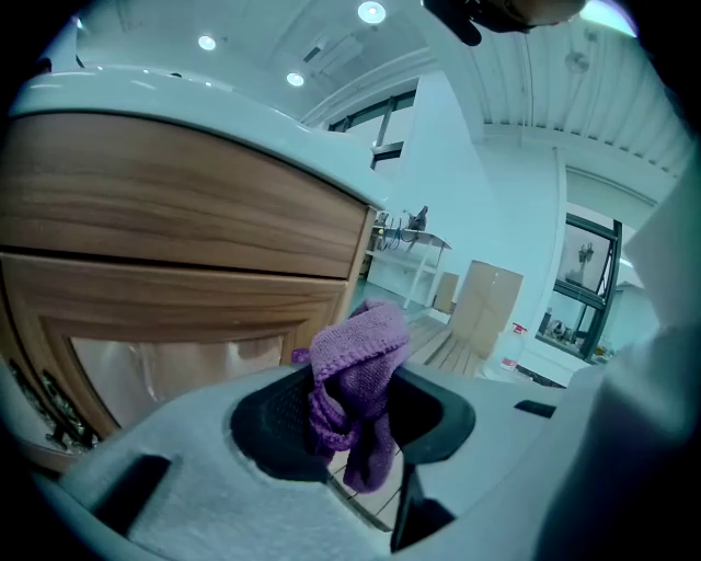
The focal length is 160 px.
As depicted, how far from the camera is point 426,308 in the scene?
5.930ft

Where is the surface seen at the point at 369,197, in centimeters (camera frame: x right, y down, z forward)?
(1.7, -6.8, 13.2)

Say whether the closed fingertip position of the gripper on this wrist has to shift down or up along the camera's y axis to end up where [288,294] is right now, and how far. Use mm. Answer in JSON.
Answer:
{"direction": "up", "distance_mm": 41}

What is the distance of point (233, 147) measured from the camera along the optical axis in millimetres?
64

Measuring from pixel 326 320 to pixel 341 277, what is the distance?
4.3 cm

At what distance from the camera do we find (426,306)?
184.1 centimetres

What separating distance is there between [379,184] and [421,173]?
8.984 ft

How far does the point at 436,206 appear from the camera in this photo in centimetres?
200.4

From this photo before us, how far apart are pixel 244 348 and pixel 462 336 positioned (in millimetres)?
2164

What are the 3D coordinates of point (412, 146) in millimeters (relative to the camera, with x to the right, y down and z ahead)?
(1054, -2223, 2260)

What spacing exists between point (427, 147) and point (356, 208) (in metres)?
3.039

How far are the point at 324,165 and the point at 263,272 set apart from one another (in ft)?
0.270

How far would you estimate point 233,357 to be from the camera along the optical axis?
0.352ft

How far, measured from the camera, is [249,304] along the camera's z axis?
0.100 metres

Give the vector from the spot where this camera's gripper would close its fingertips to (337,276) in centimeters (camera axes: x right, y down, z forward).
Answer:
(-1.9, -5.4, 3.9)

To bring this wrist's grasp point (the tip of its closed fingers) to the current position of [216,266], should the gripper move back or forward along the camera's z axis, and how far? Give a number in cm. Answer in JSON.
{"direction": "back", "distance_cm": 2.8}

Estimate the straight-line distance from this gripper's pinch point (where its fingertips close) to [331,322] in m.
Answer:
0.054

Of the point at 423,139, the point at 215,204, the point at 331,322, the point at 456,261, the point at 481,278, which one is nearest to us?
the point at 215,204

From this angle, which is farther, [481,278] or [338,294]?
[481,278]

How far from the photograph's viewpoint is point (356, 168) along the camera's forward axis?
11.3cm

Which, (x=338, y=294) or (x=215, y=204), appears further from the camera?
(x=338, y=294)

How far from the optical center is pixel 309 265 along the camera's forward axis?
125 mm

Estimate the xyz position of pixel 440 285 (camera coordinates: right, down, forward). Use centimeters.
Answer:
(111.5, 9.5, 187.8)

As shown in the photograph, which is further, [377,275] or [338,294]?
[377,275]

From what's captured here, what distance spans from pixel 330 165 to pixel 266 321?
11.9 centimetres

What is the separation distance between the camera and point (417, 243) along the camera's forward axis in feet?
6.160

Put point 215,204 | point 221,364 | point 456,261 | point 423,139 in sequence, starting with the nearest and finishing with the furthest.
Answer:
point 215,204 < point 221,364 < point 456,261 < point 423,139
